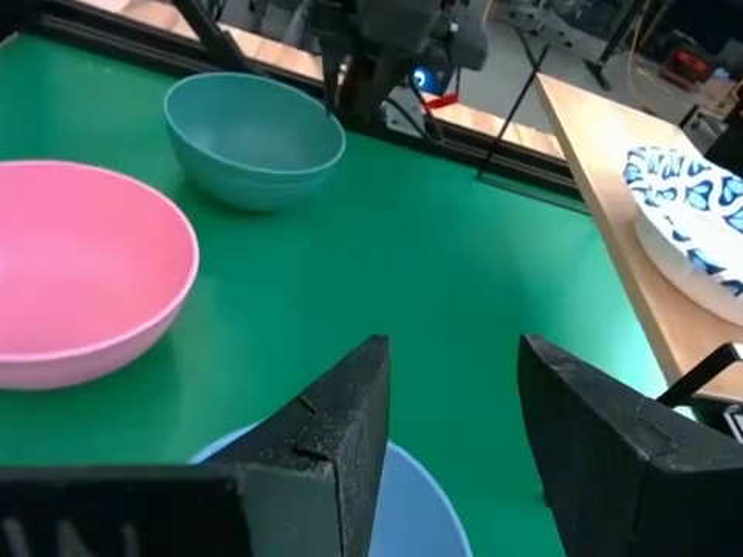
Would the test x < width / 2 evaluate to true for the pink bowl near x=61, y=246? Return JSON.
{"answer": "yes"}
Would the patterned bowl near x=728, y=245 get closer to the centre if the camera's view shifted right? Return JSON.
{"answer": "yes"}
